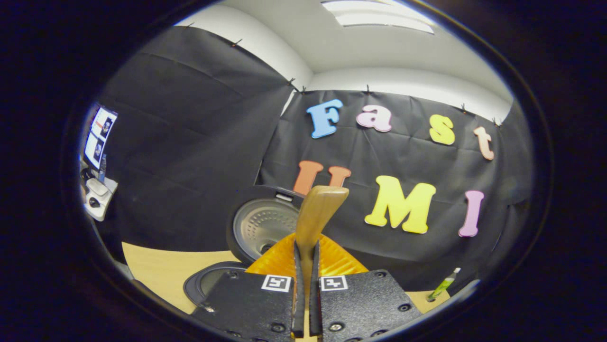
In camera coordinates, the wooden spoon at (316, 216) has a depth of 10 centimeters.
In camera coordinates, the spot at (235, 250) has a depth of 27 centimeters.
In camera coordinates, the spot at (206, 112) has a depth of 69 centimeters.
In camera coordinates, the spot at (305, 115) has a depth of 102 centimeters.
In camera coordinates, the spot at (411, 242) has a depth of 52 centimeters.
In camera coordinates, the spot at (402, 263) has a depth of 50 centimeters.
